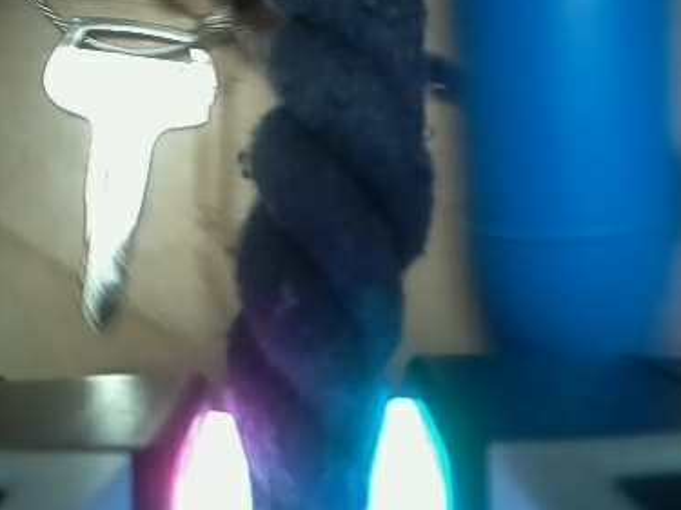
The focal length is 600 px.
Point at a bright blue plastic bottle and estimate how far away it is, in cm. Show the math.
Pixel: (571, 100)
Endpoints: (463, 96), (671, 96)
Apparent size = 671 - 463 = 208 px
Physical size ≈ 3.2 cm
Distance from the camera = focal length * physical size / apparent size = 600 * 3.2 / 208 = 9.2 cm
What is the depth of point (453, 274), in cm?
11.2
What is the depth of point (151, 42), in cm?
11.6
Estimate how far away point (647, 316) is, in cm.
9.1
